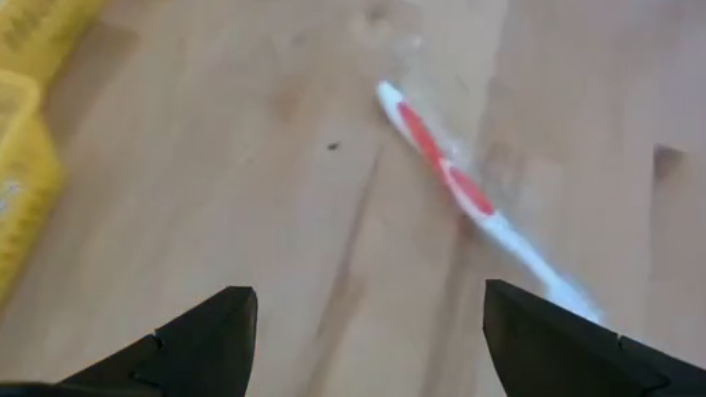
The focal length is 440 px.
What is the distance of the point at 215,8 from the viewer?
24.9 cm

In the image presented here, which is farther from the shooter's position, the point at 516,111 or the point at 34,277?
the point at 516,111

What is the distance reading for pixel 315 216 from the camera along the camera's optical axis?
0.679 feet

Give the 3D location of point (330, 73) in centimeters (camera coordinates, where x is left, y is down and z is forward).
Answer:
(1.3, -6.7, 24.1)

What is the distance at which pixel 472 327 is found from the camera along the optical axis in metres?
0.196

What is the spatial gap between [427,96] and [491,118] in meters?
0.036

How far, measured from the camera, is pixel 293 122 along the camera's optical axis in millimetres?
226

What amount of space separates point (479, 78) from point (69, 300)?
231 millimetres

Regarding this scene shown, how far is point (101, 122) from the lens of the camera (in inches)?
8.36

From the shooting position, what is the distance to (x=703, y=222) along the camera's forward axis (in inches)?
9.15

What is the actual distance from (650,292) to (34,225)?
280 millimetres

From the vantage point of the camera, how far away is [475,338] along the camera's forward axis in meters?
0.194

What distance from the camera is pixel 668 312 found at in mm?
210

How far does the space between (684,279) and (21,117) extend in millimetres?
290

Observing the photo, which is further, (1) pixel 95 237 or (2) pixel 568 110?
(2) pixel 568 110

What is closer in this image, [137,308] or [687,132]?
[137,308]

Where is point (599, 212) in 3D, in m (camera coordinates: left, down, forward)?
(-0.123, 0.007, 0.227)

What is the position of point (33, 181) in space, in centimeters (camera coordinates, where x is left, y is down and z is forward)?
(12.5, -0.7, 16.5)

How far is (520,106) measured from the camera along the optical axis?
0.812 ft

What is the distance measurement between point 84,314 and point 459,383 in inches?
6.34

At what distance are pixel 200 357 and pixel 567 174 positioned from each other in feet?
0.709
